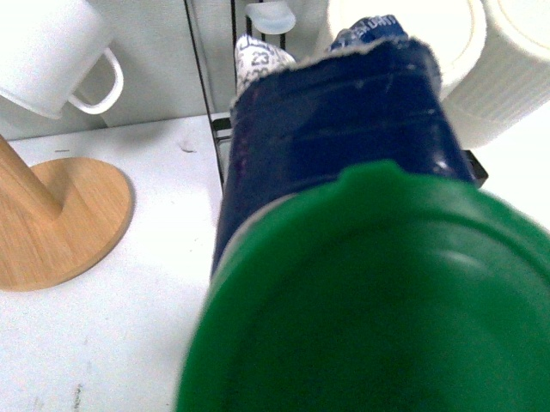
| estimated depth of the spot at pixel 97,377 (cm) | 20.8 |
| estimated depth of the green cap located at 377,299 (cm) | 9.9 |
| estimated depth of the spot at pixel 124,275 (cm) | 25.2 |
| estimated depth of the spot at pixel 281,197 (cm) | 7.1 |
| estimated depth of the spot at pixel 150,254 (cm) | 26.3 |
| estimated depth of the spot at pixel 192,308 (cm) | 23.6 |
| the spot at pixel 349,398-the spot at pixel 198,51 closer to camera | spot at pixel 349,398 |
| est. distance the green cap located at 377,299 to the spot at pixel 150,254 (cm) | 20.6 |
